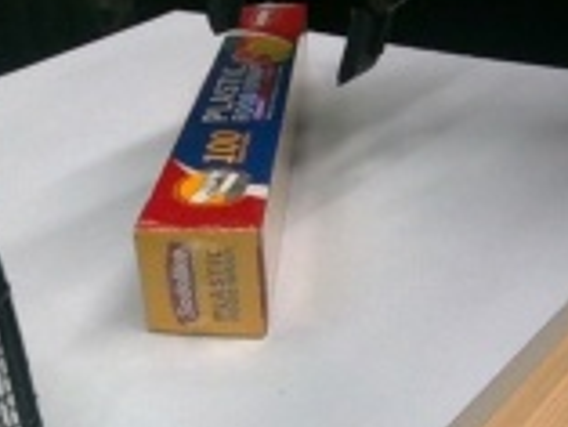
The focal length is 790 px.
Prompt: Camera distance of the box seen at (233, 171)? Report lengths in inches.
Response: 14.0in

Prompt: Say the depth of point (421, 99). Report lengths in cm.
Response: 56.2cm

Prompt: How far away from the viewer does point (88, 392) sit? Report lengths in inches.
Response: 12.0in

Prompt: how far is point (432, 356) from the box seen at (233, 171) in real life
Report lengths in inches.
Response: 4.4in

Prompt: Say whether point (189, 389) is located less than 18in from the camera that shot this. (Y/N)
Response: Y

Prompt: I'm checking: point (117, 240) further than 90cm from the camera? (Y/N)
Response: N

